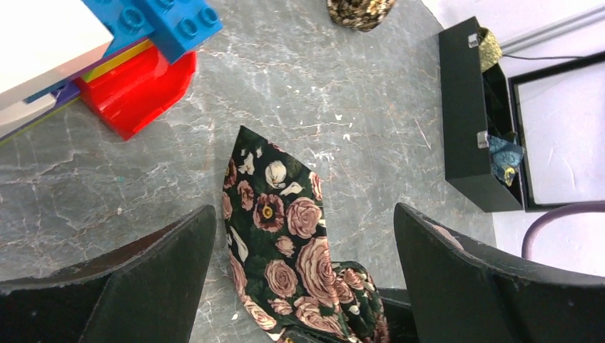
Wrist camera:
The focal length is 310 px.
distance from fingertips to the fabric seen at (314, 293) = 57 mm
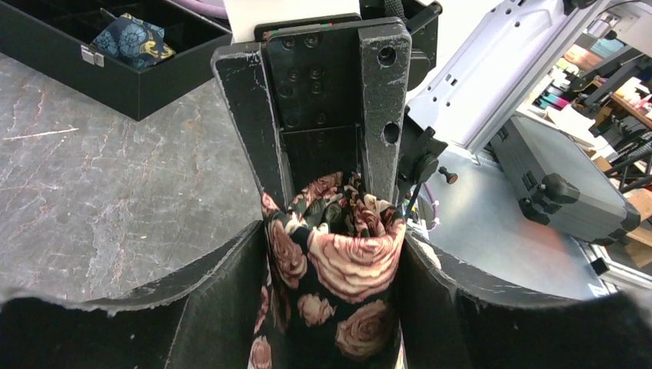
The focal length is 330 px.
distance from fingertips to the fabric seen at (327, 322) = 48 mm
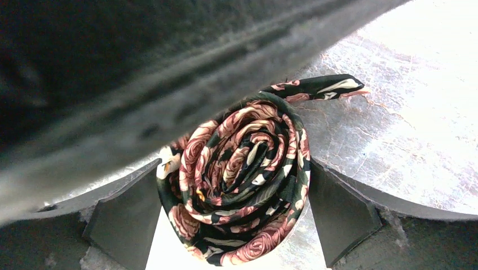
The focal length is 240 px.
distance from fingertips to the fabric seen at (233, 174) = 29 mm
